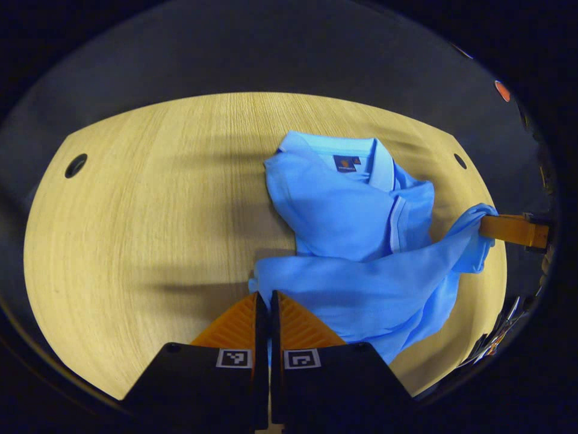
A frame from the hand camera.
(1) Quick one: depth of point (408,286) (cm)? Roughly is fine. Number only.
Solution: 16
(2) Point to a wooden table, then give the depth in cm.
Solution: (135,229), 15 cm
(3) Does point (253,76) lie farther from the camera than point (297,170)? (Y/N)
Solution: Y
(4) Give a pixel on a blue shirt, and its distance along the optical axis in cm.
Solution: (359,241), 18 cm
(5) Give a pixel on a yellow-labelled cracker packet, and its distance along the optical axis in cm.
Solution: Yellow-labelled cracker packet not found
